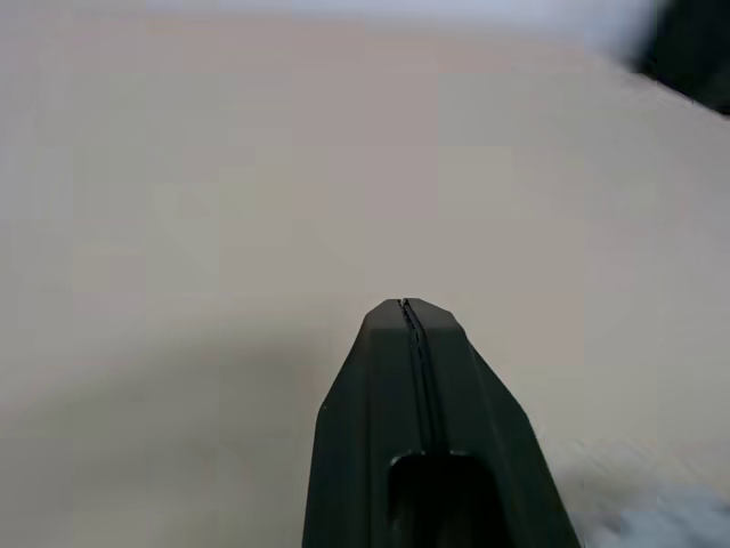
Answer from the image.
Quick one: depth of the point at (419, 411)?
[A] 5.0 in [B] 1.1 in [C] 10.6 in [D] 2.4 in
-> D
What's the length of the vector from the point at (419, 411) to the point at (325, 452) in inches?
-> 0.5 in
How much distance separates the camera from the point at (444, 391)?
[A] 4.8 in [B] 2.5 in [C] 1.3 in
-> B
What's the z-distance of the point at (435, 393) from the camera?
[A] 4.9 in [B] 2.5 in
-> B
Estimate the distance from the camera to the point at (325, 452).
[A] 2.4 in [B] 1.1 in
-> A
